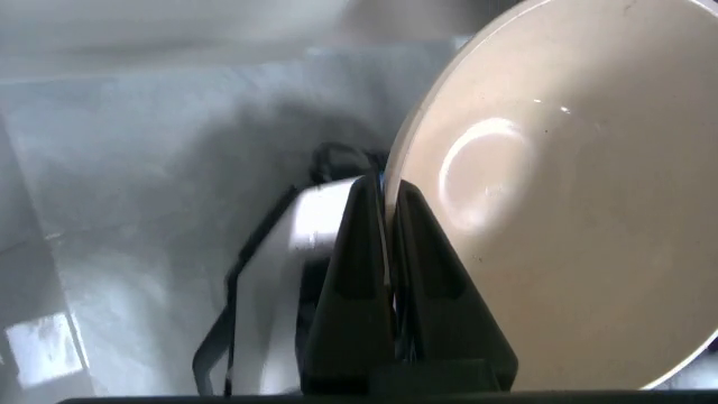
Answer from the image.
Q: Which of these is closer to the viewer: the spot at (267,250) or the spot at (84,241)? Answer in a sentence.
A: Checking the spot at (267,250) against the spot at (84,241), the one with less depth is the spot at (267,250).
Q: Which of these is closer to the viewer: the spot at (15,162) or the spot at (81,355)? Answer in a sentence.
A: Checking the spot at (15,162) against the spot at (81,355), the one with less depth is the spot at (15,162).
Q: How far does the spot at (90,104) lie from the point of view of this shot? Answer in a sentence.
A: The spot at (90,104) appears at a camera distance of 53.8 cm.
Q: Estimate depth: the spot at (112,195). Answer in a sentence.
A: The distance from the camera to the spot at (112,195) comes out to 57.6 cm.
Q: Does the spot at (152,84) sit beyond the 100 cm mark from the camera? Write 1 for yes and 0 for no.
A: 0
